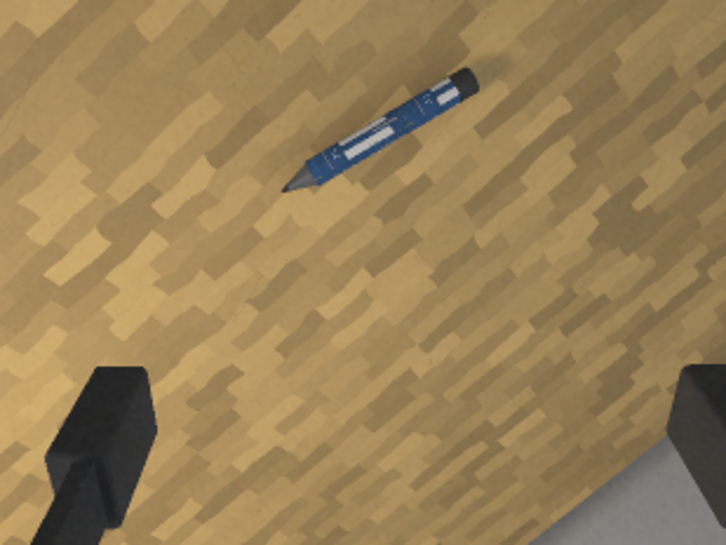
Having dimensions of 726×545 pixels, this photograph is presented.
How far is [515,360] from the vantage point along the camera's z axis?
50.7cm

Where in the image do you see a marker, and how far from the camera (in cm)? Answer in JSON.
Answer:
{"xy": [386, 130], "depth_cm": 38.6}

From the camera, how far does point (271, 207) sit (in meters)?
0.407

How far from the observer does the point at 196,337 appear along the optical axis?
0.433 m

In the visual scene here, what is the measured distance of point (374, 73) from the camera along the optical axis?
0.386m

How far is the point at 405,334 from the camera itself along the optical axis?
472mm

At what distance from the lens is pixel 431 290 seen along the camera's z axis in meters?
0.461

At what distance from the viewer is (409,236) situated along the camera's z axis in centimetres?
43.9
